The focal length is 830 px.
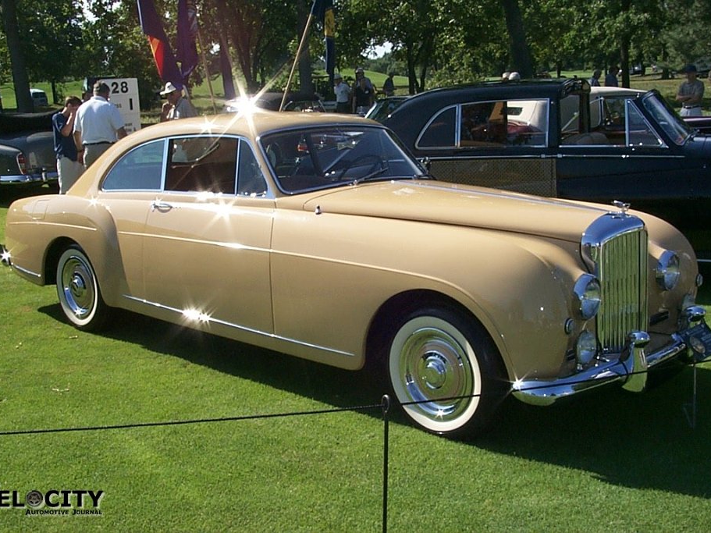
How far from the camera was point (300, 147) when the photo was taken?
208 inches

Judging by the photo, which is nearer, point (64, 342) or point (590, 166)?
point (64, 342)

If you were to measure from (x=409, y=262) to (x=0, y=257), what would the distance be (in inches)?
272

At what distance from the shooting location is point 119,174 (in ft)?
20.0

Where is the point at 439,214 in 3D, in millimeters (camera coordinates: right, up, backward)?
(456, 283, -4480)

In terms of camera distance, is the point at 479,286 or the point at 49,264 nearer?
the point at 479,286

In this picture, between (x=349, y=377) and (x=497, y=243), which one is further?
(x=349, y=377)

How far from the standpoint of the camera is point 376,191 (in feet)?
16.5

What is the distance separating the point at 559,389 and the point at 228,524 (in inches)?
63.2

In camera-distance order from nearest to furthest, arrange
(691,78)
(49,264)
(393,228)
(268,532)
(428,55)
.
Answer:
(268,532)
(393,228)
(49,264)
(691,78)
(428,55)

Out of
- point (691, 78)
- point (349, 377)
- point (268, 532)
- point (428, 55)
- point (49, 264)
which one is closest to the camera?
point (268, 532)

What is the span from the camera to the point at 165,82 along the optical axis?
34.9 feet

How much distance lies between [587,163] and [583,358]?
396 centimetres

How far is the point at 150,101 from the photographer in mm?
50643

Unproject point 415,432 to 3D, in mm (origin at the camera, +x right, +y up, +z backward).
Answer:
(317, -878, -4378)

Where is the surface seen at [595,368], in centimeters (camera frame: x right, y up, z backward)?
(115, -49, -397)

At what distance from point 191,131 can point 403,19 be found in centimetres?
3024

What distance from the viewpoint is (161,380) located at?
17.4 ft

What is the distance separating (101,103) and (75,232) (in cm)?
402

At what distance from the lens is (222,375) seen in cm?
540

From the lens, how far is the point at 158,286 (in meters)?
5.58

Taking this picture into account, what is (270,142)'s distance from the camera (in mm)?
5204

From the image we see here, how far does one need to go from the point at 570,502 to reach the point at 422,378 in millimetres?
1025
